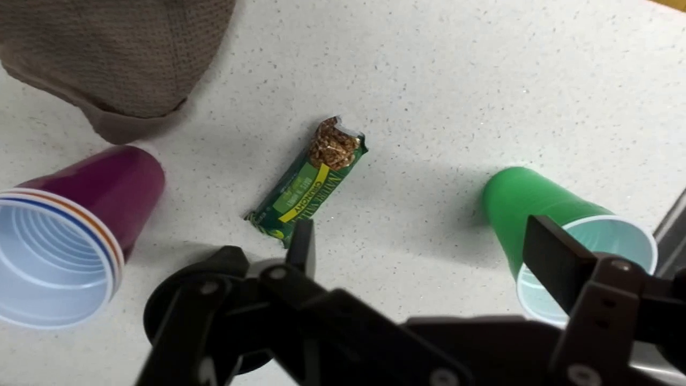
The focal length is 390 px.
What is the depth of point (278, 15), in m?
0.29
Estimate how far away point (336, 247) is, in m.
0.39
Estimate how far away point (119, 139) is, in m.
0.30
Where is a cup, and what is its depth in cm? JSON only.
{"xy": [535, 198], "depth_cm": 30.3}
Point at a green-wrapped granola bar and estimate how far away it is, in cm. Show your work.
Position in the image: (311, 182)
Endpoints: (290, 166), (328, 196)
Span in pixels = √((328 − 290)² + (196 − 166)²) = 48 px
True span ≈ 4.1 cm
Depth = focal length × true span ÷ span in pixels = 390 × 4.1 ÷ 48 = 33.3 cm
